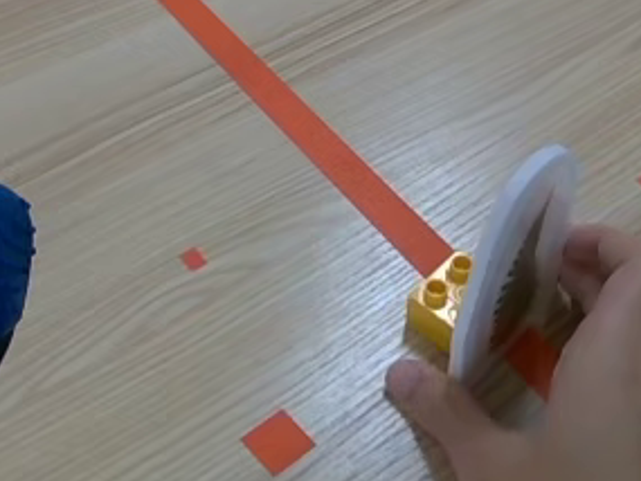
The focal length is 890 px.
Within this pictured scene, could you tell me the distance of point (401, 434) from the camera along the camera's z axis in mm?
335

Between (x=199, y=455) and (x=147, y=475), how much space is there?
2.0cm

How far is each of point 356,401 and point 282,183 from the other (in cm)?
11.4

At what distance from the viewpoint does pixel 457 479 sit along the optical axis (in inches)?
12.32

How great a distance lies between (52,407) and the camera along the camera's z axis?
34.0 cm

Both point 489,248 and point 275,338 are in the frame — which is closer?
point 489,248

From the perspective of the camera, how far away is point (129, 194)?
15.88 inches

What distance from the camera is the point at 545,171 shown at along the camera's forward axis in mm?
284

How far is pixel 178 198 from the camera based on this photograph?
0.402m

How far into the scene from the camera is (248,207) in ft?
1.311

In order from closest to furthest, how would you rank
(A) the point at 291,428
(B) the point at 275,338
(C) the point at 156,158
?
(A) the point at 291,428
(B) the point at 275,338
(C) the point at 156,158

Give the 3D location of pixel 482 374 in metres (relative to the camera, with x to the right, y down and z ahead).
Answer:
(0.062, 0.051, 0.345)

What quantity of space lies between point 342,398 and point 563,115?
7.50 inches

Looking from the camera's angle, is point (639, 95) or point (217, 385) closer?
point (217, 385)

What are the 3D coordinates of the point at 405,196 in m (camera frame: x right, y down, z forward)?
(0.039, -0.020, 0.404)

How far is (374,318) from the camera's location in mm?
365

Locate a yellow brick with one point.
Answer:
[444,304]

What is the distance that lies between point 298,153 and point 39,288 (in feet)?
0.433
